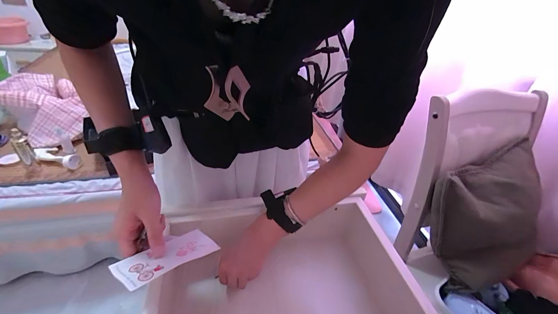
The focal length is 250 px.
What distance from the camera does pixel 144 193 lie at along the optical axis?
35.5 cm

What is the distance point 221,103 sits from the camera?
0.927 ft

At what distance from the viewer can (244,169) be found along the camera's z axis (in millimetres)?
540

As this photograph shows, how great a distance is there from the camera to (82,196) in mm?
888

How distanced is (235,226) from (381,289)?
1.040 feet

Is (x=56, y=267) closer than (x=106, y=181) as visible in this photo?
No

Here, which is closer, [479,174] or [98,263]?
[479,174]

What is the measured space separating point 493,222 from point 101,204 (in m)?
1.197

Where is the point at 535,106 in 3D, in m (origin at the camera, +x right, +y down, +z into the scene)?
(0.738, -0.146, 0.733)

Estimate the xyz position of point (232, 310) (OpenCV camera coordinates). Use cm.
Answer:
(-8.3, 27.4, 45.6)

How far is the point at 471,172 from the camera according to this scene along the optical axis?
0.652 metres

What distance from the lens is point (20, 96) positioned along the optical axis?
1037 mm

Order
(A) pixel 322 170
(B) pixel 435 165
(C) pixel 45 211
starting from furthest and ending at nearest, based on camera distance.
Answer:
(C) pixel 45 211, (B) pixel 435 165, (A) pixel 322 170

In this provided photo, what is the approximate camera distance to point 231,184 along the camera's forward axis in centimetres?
56.4

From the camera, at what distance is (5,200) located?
81.7 centimetres

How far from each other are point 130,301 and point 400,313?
97.2cm

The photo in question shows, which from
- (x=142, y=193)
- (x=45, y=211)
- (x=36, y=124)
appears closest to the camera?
(x=142, y=193)

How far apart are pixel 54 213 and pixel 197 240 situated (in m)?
0.818

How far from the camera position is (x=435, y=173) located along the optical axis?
646 millimetres

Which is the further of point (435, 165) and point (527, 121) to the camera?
point (527, 121)

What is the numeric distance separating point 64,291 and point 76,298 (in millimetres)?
67

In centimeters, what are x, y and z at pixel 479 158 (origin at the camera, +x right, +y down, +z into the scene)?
(56.7, 0.5, 72.2)

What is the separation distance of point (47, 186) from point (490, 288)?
1370 mm
